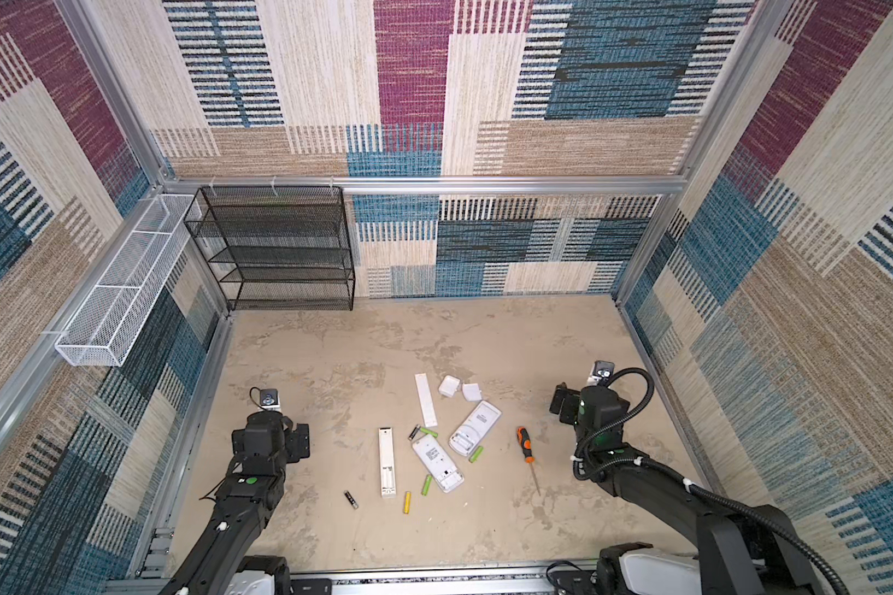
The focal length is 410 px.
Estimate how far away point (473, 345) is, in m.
1.140
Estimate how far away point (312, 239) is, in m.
1.122
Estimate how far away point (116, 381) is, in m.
0.805
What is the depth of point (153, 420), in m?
0.913
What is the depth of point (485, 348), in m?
1.134
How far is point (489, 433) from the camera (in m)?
0.960
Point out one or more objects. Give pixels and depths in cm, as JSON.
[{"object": "long white battery cover", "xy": [423, 384], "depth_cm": 105.2}, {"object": "white wire mesh basket", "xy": [116, 305], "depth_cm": 75.0}, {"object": "black wire mesh shelf", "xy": [263, 247], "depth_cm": 112.2}]
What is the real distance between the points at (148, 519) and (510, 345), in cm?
95.3
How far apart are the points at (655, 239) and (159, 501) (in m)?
1.379
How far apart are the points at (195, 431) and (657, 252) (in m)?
1.269
